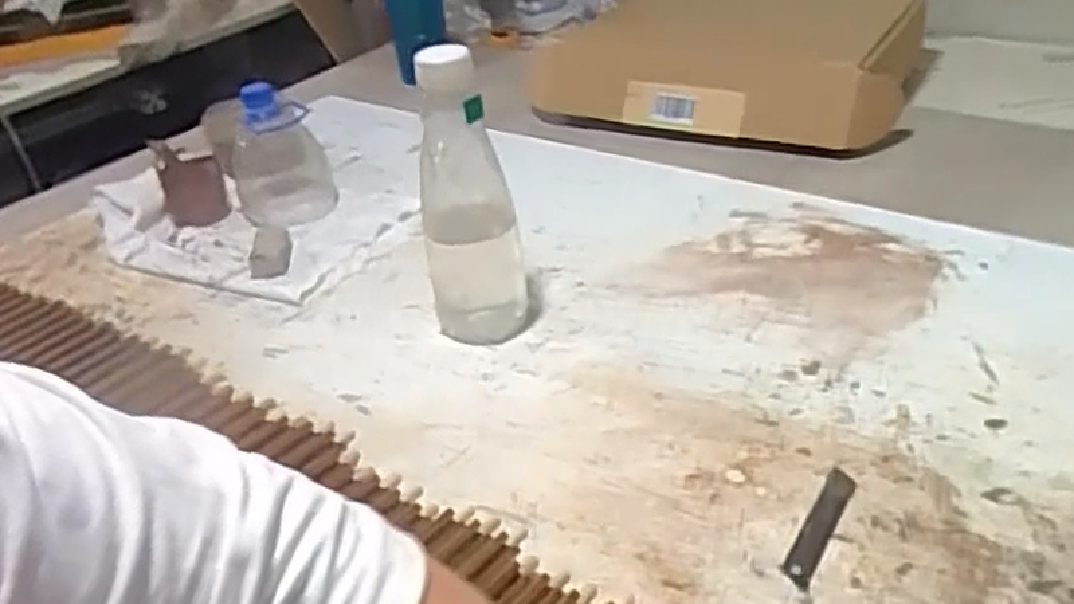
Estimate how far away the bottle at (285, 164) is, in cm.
101.6
